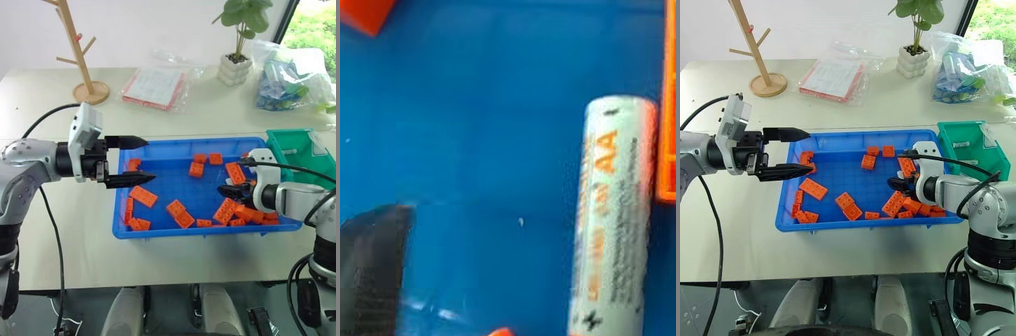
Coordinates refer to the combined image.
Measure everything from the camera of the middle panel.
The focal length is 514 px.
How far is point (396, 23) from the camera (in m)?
0.141
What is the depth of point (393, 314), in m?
0.086
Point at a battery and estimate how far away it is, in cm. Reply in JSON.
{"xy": [611, 221], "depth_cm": 9.9}
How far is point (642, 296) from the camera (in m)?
0.100
